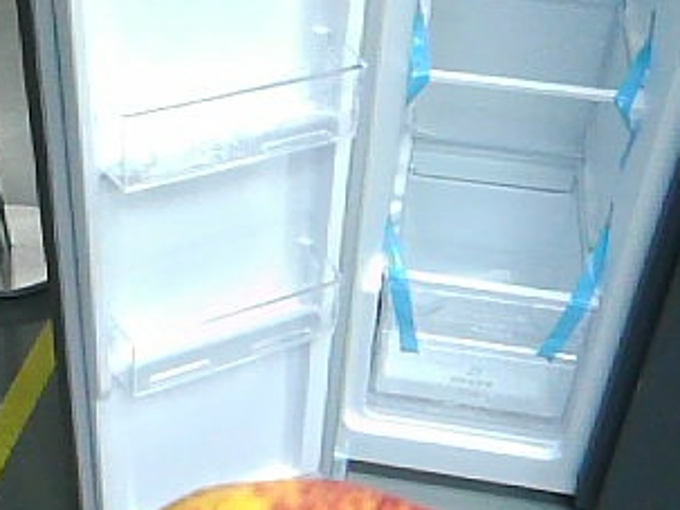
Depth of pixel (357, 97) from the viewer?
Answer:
121.1 cm
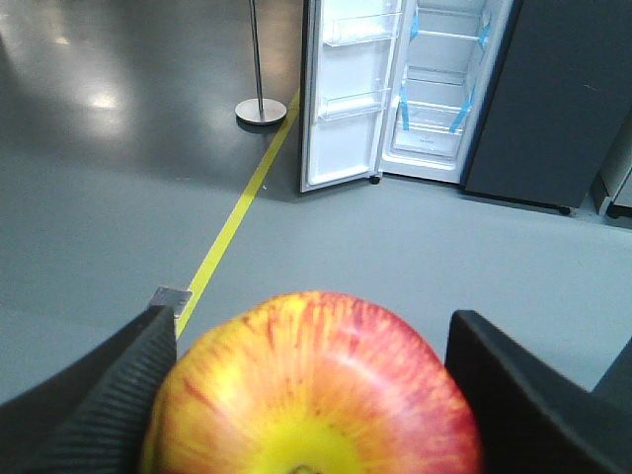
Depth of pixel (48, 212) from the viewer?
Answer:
195.3 cm
